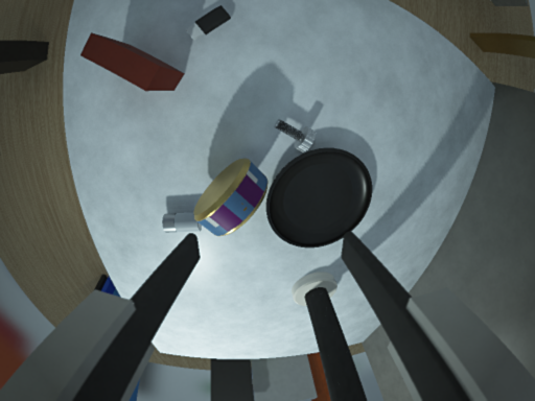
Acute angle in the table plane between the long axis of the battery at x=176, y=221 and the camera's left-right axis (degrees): 0 degrees
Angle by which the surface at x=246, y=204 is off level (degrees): 28 degrees
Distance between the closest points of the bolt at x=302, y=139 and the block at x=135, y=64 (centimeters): 11.7 cm
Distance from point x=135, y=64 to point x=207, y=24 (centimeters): 9.3 cm
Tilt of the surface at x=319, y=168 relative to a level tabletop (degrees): 2 degrees
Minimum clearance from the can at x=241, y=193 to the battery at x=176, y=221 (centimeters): 2.3 cm
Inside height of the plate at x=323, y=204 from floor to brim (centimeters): 1.5 cm
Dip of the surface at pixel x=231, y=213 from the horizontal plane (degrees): 8 degrees
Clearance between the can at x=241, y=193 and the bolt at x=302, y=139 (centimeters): 4.4 cm
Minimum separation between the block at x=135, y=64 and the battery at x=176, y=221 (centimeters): 15.4 cm
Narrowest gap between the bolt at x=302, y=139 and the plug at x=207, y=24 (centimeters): 12.6 cm
